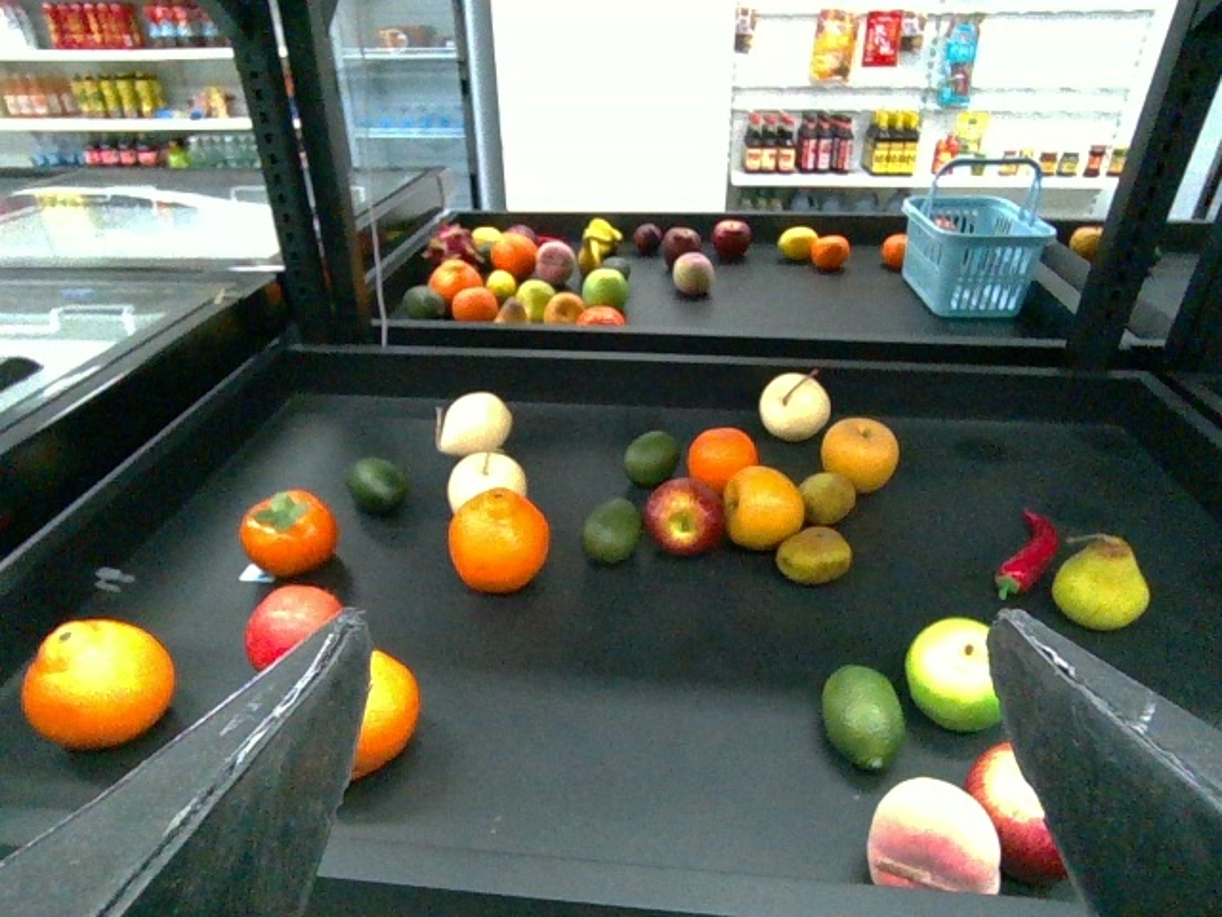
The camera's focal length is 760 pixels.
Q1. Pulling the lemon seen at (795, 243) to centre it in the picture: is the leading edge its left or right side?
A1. left

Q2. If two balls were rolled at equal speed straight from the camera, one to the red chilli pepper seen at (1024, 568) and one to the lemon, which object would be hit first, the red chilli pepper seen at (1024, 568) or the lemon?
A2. the red chilli pepper

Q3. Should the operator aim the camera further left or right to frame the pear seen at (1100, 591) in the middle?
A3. right

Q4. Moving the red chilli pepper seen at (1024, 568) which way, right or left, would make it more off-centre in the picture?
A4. right

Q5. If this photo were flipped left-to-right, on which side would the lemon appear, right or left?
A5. left

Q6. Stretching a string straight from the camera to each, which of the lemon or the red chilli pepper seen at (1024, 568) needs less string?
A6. the red chilli pepper

